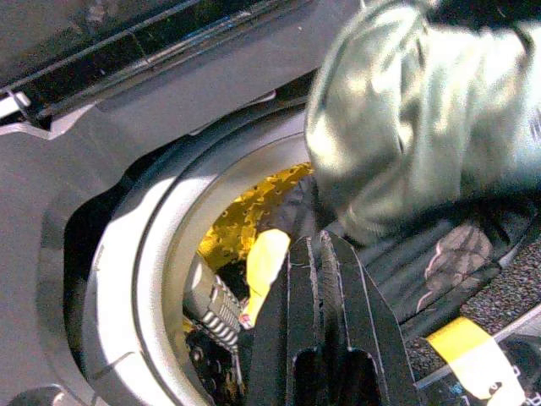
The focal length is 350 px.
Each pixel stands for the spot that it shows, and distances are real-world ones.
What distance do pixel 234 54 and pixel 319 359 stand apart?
0.862 feet

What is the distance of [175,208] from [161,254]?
0.161 ft

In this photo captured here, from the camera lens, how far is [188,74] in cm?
27.4

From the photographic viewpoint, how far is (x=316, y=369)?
68mm

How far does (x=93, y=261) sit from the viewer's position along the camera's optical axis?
313 millimetres

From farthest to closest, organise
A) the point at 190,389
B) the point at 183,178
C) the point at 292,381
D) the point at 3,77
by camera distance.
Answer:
1. the point at 183,178
2. the point at 190,389
3. the point at 3,77
4. the point at 292,381

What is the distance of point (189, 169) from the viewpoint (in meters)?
0.371

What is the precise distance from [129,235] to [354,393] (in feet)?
0.989

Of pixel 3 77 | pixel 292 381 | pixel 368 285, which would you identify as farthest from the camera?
pixel 3 77

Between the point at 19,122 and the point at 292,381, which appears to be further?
the point at 19,122

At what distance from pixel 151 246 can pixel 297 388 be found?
11.77 inches

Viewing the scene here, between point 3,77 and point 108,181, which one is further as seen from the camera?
point 108,181

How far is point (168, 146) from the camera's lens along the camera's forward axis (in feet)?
1.199

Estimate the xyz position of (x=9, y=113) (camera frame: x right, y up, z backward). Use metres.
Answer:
(-0.182, 0.061, -0.236)

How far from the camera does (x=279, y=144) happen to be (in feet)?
1.339

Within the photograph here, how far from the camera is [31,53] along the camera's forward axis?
23.6cm

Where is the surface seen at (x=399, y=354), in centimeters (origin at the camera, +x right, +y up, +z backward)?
(2.5, -3.0, -6.7)

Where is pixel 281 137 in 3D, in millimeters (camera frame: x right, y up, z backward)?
(10, 76, -403)

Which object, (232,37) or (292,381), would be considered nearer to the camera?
(292,381)

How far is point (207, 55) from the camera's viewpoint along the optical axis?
27.1 cm

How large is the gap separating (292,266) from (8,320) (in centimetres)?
22.4

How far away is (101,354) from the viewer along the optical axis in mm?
282

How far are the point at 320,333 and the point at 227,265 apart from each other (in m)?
0.534
